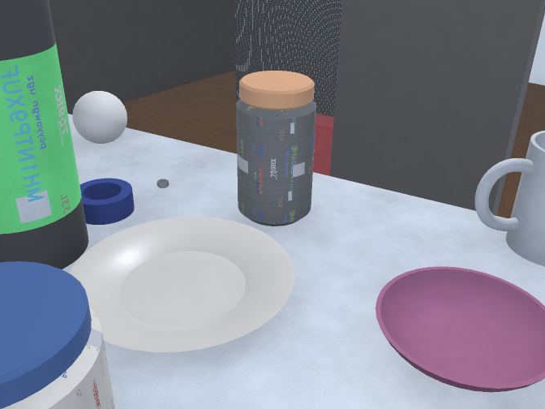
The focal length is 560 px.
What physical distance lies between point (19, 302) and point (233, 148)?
2373 mm

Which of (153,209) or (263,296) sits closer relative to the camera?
(263,296)

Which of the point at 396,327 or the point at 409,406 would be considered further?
the point at 396,327

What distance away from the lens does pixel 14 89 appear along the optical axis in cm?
34.5

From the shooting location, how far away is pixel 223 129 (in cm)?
279.0

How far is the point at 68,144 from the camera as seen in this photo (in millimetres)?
398

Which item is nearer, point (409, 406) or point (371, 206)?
point (409, 406)

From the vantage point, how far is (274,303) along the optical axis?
1.189 feet

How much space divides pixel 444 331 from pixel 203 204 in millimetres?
242

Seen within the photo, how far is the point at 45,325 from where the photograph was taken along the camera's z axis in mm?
222

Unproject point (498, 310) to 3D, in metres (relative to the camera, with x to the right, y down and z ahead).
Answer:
(0.148, 0.069, 0.366)

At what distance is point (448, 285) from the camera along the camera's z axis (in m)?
0.381

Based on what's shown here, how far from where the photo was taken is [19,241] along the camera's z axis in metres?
0.388

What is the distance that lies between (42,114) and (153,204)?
15.6 cm

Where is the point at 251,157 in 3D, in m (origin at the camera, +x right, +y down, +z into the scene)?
(-0.017, -0.037, 0.444)

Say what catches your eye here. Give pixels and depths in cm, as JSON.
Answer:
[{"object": "ball", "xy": [100, 117], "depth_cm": 58.7}, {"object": "bowl", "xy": [469, 329], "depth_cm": 35.8}]

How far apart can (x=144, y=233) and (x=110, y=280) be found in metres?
0.056

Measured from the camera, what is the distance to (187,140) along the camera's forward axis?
265.4 cm
